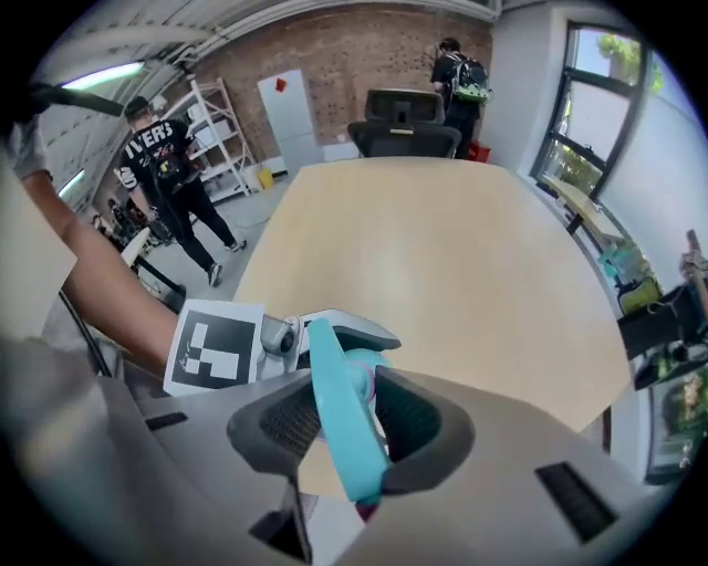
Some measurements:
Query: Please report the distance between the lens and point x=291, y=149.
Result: 5.7 feet, roughly.
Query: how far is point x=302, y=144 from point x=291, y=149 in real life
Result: Approximately 0.5 feet.
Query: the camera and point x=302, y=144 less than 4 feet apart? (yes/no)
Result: No
